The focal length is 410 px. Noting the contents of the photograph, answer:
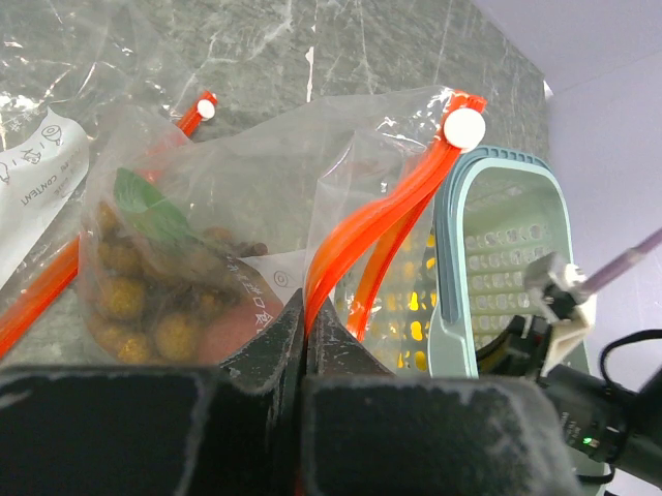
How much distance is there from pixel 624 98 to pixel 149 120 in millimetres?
878

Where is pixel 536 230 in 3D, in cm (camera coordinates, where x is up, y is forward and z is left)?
(2.0, 40.0, -20.5)

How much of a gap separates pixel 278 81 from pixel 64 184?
0.224m

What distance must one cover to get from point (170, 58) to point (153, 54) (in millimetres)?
13

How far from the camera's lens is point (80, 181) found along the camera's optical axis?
0.277 metres

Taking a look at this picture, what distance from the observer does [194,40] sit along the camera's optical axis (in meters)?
0.349

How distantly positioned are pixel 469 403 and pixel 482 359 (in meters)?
0.339

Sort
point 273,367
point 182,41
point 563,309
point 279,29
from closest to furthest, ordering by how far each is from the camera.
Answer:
1. point 273,367
2. point 563,309
3. point 182,41
4. point 279,29

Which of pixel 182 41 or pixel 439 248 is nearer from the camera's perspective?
pixel 439 248

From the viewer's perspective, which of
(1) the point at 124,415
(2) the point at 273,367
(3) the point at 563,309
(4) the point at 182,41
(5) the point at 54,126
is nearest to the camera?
(1) the point at 124,415

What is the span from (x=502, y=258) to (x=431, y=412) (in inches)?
16.96

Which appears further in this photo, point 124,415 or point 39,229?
point 39,229

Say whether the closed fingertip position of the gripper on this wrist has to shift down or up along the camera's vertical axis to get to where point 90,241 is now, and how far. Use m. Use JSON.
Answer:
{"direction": "up", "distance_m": 0.025}

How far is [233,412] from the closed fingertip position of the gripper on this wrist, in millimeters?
110

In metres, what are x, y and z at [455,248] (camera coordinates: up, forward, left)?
(0.002, 0.262, -0.081)

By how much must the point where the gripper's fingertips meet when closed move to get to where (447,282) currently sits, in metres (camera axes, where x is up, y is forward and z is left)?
(-0.002, 0.118, -0.076)

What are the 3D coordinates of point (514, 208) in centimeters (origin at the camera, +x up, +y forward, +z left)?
(4.3, 41.0, -18.8)

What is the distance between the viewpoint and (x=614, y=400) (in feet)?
0.948

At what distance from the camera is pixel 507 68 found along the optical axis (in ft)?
2.462

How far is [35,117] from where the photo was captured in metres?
0.267

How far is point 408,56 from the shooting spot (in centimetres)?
55.0

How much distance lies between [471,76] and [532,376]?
0.530 m

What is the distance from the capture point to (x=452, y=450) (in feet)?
0.098

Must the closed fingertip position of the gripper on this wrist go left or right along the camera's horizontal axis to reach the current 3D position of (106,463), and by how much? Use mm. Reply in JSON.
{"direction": "left", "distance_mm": 18}

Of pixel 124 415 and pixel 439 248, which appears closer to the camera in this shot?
pixel 124 415

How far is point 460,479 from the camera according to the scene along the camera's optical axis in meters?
0.029

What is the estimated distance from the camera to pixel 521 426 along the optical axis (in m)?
0.031
